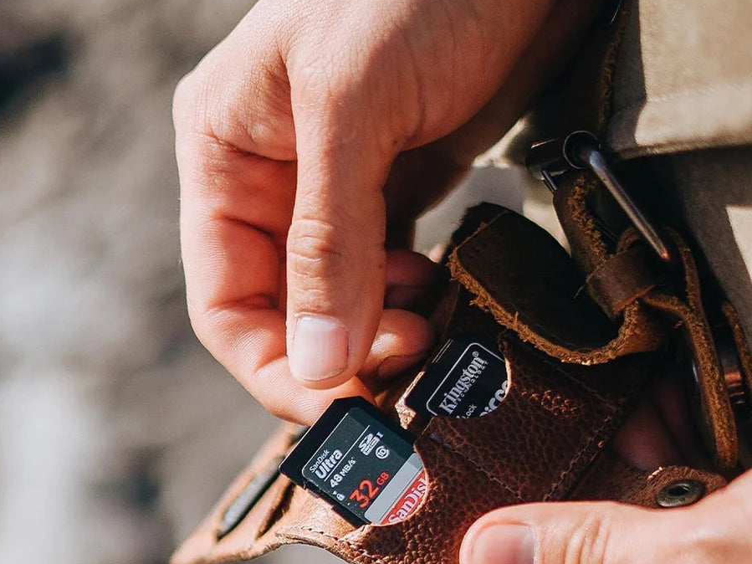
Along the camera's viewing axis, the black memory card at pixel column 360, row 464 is 0.278 m out.
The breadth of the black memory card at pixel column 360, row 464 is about 0.022 m.
